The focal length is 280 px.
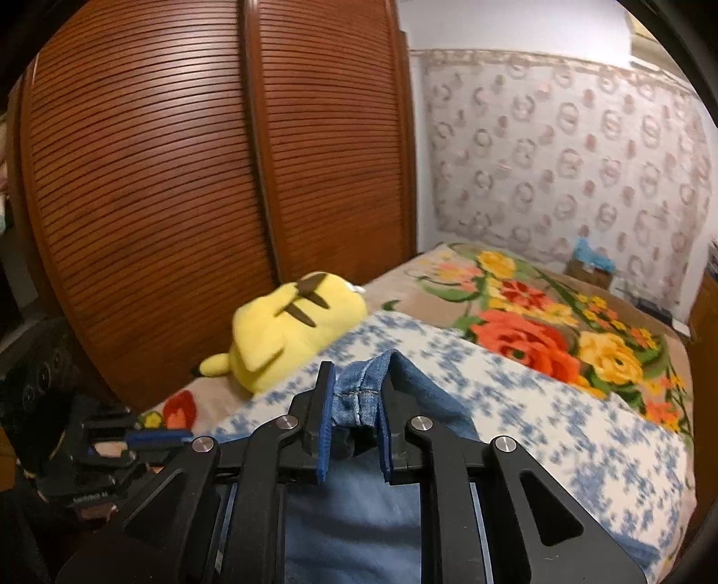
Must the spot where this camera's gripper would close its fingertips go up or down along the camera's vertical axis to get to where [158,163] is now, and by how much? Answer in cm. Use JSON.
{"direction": "up", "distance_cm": 38.0}

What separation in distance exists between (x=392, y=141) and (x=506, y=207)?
115.0 cm

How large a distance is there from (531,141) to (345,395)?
6.657ft

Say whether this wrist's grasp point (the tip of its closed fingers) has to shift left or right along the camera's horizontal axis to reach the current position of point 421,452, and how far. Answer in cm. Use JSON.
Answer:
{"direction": "right", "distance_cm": 2.0}

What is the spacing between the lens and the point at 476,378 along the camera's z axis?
364 mm

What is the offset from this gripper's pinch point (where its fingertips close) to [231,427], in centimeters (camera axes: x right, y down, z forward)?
(-16.8, 14.4, 20.0)

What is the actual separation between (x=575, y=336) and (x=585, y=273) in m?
0.871

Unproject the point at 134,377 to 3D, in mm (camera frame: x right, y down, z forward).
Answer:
(-657, 242, 624)

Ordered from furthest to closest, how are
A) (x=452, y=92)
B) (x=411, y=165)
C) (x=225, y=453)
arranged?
(x=452, y=92) > (x=411, y=165) > (x=225, y=453)

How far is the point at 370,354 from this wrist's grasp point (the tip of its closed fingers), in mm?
312

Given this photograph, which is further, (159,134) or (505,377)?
(159,134)

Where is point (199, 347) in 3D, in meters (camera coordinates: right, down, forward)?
(-0.484, 0.159, 0.776)

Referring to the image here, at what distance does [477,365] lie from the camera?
0.386m

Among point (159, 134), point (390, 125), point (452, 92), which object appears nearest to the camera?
point (159, 134)

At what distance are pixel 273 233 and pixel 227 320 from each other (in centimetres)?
31.6

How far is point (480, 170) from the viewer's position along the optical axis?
1710mm

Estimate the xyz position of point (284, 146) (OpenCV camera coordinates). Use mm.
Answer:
(-201, -453, 723)

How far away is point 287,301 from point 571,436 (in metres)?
0.644

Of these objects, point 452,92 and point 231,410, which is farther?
point 452,92

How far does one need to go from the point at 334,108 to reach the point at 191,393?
1.005 meters

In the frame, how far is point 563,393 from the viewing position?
30.2 centimetres

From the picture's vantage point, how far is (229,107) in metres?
0.589

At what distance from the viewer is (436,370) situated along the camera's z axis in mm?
389

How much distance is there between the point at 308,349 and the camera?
657 mm

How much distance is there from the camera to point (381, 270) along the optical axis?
4.140 feet

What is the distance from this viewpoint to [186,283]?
0.693 metres

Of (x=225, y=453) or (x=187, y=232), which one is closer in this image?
(x=225, y=453)
